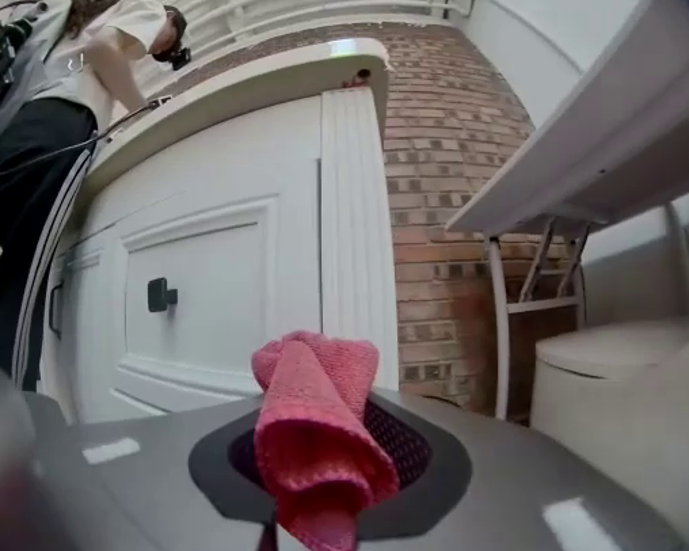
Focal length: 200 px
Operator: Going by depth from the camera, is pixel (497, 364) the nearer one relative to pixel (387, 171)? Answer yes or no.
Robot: yes
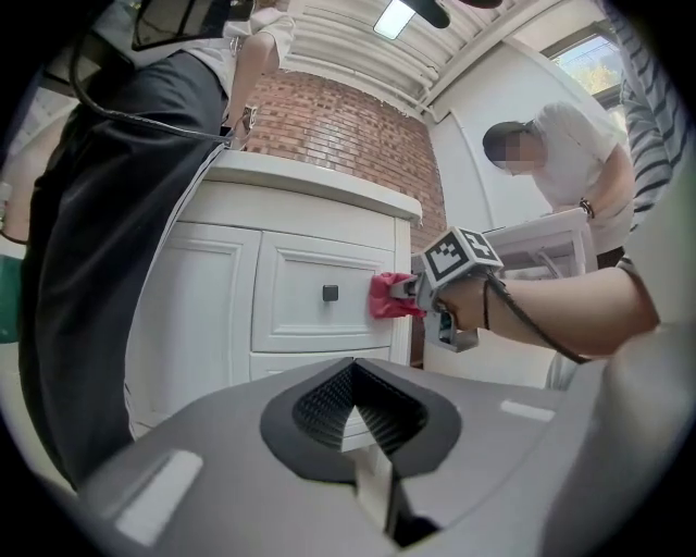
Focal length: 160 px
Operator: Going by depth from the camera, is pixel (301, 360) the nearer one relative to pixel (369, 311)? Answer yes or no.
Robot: yes
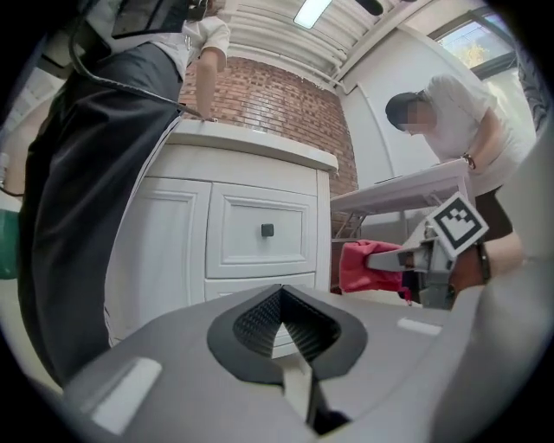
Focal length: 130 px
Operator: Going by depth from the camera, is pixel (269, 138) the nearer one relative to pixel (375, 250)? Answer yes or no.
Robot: no
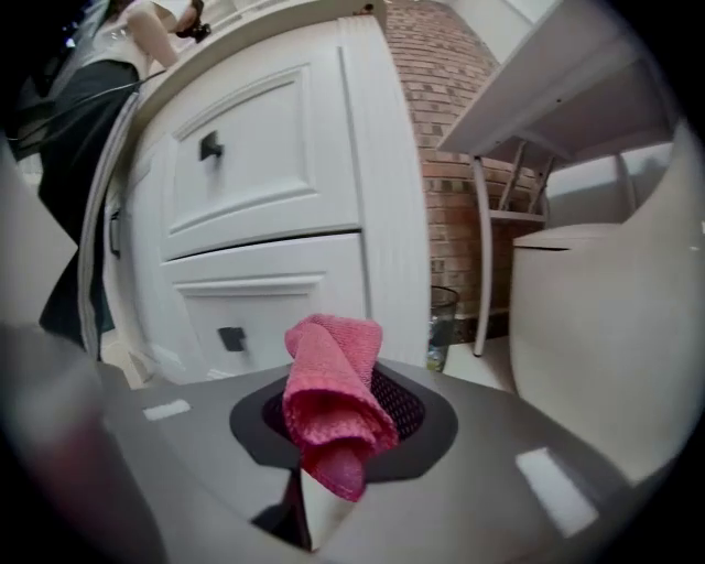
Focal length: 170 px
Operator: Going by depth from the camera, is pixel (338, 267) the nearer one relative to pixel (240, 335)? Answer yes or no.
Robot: yes
